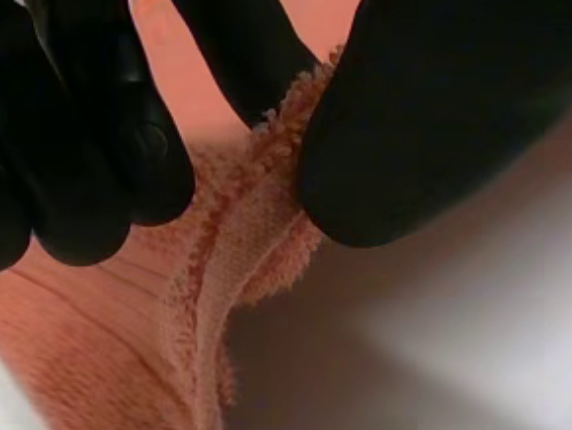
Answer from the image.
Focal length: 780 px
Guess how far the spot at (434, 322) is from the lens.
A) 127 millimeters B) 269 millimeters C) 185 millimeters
C
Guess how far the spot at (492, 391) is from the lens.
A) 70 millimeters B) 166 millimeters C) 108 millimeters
B
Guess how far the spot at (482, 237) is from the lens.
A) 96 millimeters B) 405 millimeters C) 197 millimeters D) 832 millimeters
C
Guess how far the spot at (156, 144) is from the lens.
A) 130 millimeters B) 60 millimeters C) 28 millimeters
A
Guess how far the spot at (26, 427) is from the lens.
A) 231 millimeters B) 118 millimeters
A
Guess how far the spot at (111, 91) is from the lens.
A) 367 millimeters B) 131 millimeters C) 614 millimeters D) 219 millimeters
B
